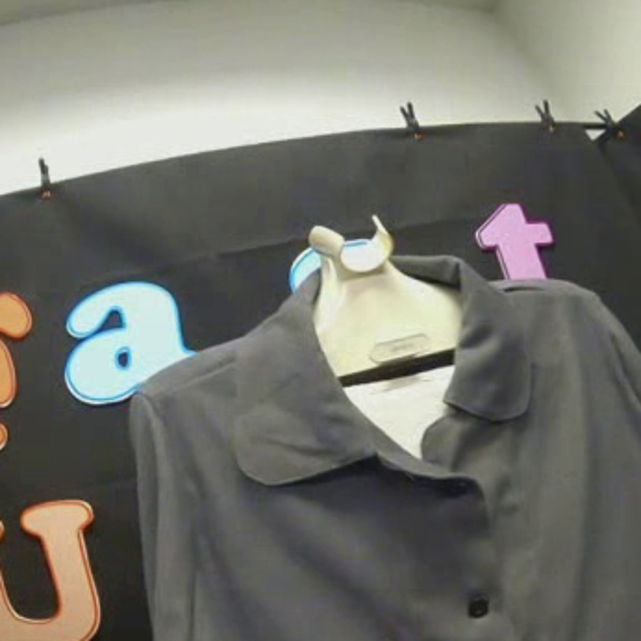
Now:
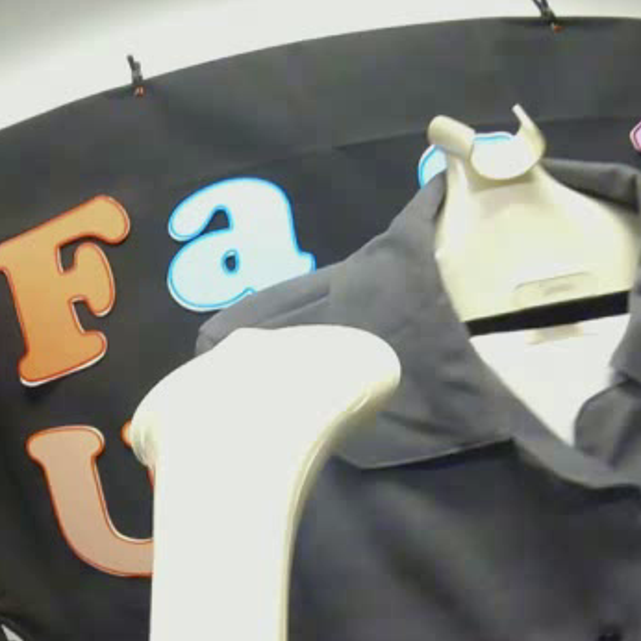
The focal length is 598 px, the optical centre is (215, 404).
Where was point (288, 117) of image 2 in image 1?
[179, 226]
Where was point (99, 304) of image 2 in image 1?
[0, 396]
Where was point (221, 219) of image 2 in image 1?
[115, 319]
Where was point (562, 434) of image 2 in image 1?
[412, 451]
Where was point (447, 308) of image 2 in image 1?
[324, 365]
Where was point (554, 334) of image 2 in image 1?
[402, 382]
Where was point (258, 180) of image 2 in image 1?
[150, 284]
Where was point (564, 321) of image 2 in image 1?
[408, 372]
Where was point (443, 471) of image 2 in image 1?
[328, 484]
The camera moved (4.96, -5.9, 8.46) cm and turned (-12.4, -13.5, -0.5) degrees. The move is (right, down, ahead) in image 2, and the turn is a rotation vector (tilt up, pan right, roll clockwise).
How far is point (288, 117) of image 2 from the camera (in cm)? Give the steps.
Same point in image 1: (179, 226)
Lens distortion: too large to triangulate
Depth ≈ 86.9 cm
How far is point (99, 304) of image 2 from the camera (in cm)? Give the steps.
Same point in image 1: (0, 396)
Lens distortion: too large to triangulate
Depth ≈ 95.7 cm
